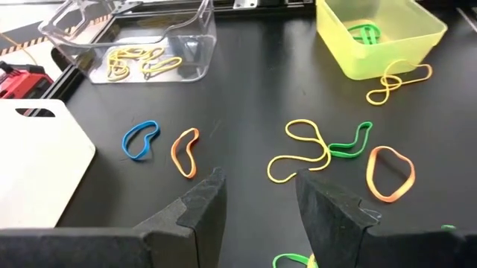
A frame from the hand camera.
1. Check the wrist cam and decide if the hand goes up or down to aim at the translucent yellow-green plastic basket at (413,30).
Up
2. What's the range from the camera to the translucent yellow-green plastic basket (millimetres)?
About 375 millimetres
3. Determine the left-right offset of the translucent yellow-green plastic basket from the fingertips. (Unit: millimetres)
260 millimetres right
